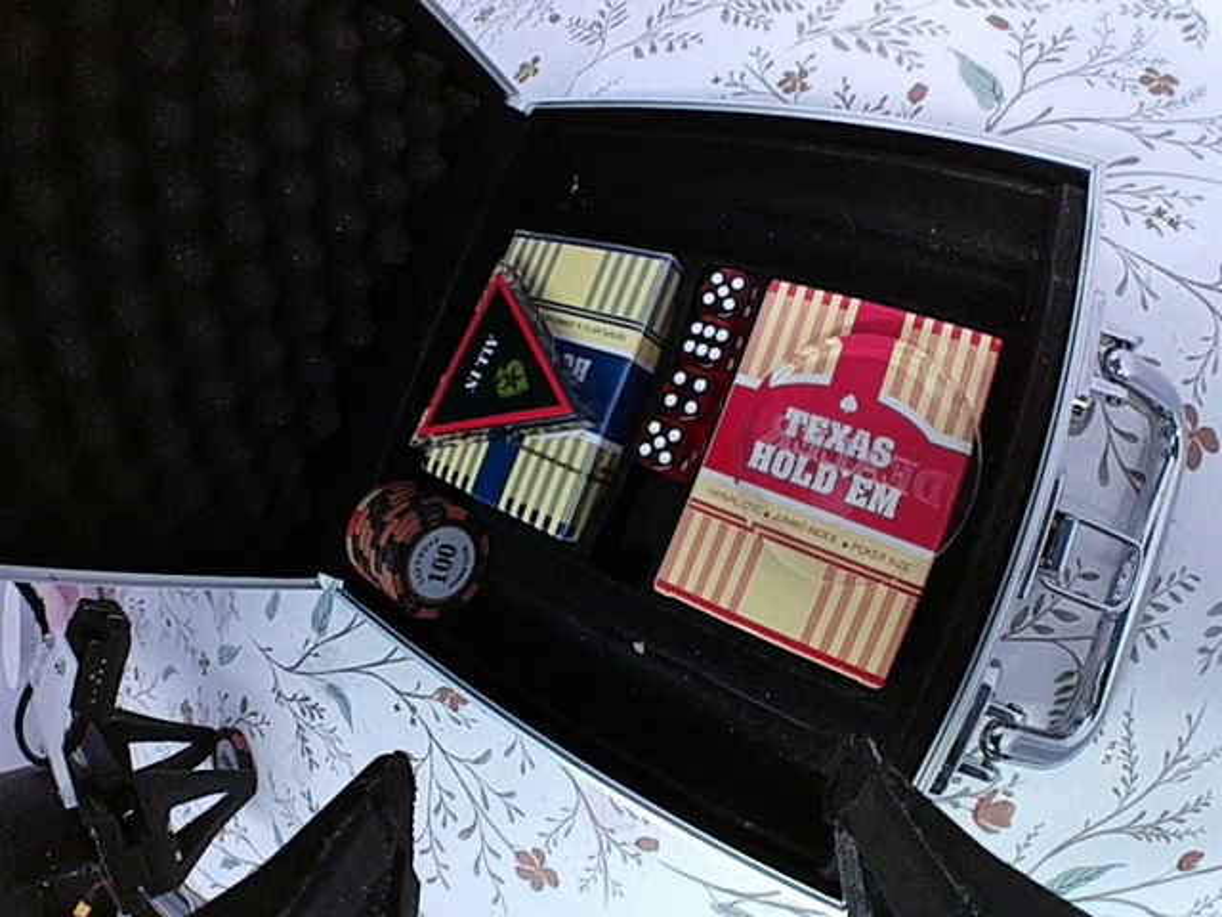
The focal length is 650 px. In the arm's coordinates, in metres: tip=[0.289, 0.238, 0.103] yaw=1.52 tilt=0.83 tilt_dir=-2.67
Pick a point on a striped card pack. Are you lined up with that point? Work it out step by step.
Striped card pack: pixel (816, 516)
Going straight down, the gripper lands at: (775, 709)
Offset right in the image ≈ 0.019 m
Offset up in the image ≈ 0.050 m
Image right, in the arm's axes = (cos(yaw), sin(yaw)) = (cos(1.52), sin(1.52)) = (0.051, 0.999)
Image up, in the arm's axes = (-sin(yaw), cos(yaw)) = (-0.999, 0.051)
Move = offset right × image right + offset up × image up = 0.019 × (0.051, 0.999) + 0.050 × (-0.999, 0.051) = (-0.049, 0.022) m
Goal = tip + move = (0.289, 0.238) + (-0.049, 0.022) = (0.240, 0.260) m
Length of the move = √((-0.049)² + 0.022²) = 0.054 m
Lined up (within 0.02 m)? 0.054 ≥ 0.02, so no
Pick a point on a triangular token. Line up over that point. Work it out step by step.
Triangular token: pixel (503, 383)
Going straight down, the gripper lands at: (775, 709)
Offset right in the image ≈ -0.068 m
Offset up in the image ≈ 0.099 m
Image right, in the arm's axes = (cos(yaw), sin(yaw)) = (cos(1.52), sin(1.52)) = (0.051, 0.999)
Image up, in the arm's axes = (-sin(yaw), cos(yaw)) = (-0.999, 0.051)
Move = offset right × image right + offset up × image up = -0.068 × (0.051, 0.999) + 0.099 × (-0.999, 0.051) = (-0.102, -0.063) m
Goal = tip + move = (0.289, 0.238) + (-0.102, -0.063) = (0.187, 0.175) m
Length of the move = √((-0.102)² + (-0.063)²) = 0.120 m
Lined up to begin with (within 0.02 m)? 0.120 ≥ 0.02, so no
